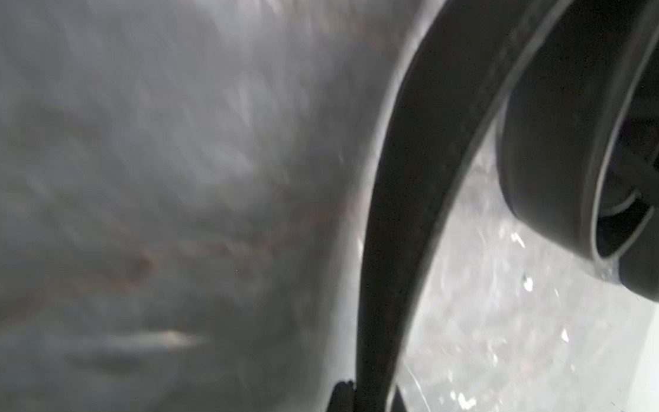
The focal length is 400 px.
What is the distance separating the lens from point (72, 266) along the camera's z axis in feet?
0.222

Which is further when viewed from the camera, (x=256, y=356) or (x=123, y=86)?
(x=256, y=356)

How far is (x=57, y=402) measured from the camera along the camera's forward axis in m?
0.073

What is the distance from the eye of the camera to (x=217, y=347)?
9.0 centimetres

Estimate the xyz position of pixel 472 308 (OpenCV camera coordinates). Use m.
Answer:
(0.060, 0.039, 0.164)

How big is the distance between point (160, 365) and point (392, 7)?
87 millimetres

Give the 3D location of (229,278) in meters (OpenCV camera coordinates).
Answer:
(-0.020, 0.014, 0.086)

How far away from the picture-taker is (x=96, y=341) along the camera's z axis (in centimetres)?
7.4

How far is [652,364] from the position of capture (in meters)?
0.572

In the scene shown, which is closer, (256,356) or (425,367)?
(256,356)

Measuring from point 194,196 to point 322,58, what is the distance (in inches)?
1.46

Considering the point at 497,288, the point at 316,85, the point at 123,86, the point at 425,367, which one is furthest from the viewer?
the point at 497,288

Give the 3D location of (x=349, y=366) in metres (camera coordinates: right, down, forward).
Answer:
(0.007, 0.044, 0.122)

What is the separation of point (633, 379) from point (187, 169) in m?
0.715

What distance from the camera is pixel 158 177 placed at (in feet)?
0.233

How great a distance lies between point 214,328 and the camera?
0.088 meters

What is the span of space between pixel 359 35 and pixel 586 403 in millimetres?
435

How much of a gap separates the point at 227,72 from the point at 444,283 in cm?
10.6

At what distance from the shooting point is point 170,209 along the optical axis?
0.074 meters

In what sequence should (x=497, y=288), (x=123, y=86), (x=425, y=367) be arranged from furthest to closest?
(x=497, y=288) → (x=425, y=367) → (x=123, y=86)

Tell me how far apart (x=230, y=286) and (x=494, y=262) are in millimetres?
121

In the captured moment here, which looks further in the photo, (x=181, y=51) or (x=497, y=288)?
(x=497, y=288)

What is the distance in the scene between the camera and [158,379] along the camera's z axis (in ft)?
0.274
